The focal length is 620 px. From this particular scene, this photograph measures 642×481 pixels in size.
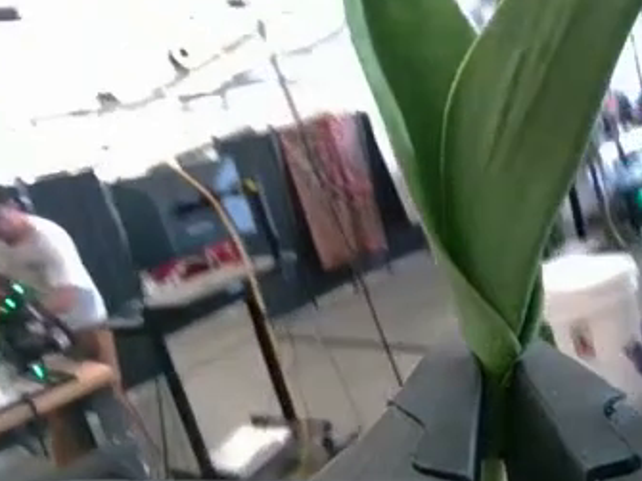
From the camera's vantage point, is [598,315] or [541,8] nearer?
[541,8]

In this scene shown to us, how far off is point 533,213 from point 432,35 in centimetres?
3.2

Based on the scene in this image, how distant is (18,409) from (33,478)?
1.353 feet

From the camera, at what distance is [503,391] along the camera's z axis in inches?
3.52

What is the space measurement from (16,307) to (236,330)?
2682 millimetres

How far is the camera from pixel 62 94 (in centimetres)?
362.4

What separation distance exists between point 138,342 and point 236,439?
695 millimetres

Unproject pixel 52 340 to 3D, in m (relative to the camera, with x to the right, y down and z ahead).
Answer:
(-0.972, 0.371, 2.515)

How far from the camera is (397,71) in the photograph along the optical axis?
94mm

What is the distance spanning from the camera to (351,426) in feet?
10.459

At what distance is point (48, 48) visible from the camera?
11.812ft

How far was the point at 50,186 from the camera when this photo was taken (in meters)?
2.753

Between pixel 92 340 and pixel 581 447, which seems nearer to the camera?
pixel 581 447

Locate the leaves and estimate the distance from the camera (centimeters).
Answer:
[512,110], 8.4 centimeters

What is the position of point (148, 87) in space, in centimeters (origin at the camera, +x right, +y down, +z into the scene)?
(-96.3, -88.2, 382.5)

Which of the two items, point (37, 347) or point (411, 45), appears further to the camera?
point (37, 347)

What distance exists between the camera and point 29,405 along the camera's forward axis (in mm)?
2307

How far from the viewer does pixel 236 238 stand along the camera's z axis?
113.27 inches
